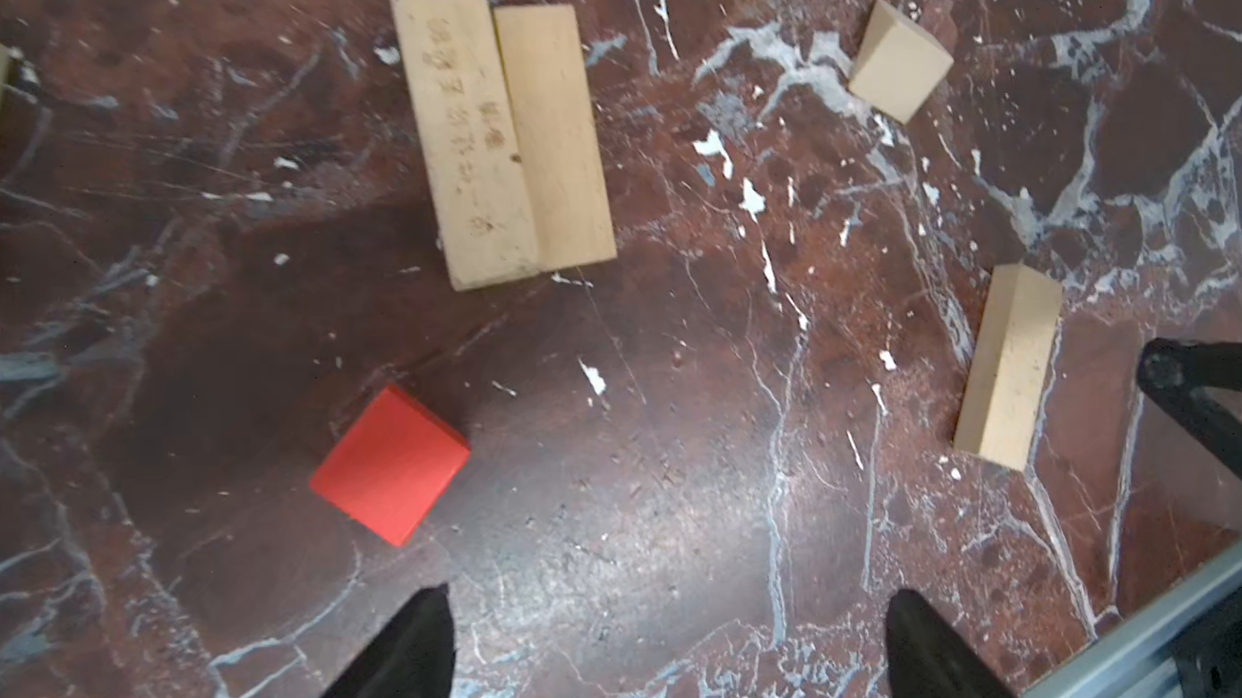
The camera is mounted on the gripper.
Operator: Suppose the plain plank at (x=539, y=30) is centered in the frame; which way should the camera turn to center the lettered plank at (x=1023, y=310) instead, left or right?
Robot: Right.
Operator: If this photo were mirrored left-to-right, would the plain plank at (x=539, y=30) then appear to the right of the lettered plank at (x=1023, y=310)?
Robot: Yes.
